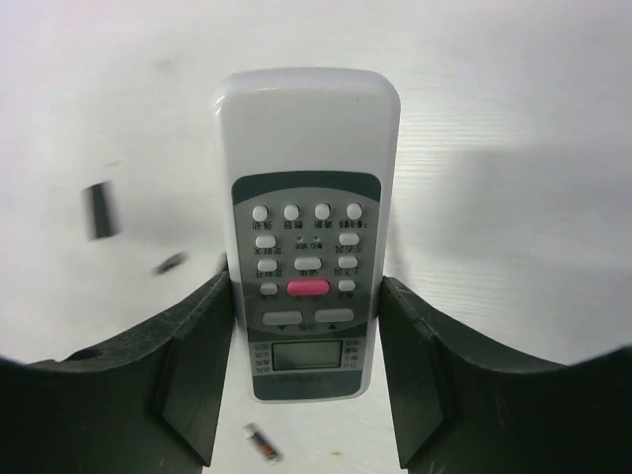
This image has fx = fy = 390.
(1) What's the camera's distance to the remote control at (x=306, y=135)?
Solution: 11.2 cm.
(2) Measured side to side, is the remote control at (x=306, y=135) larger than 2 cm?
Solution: Yes.
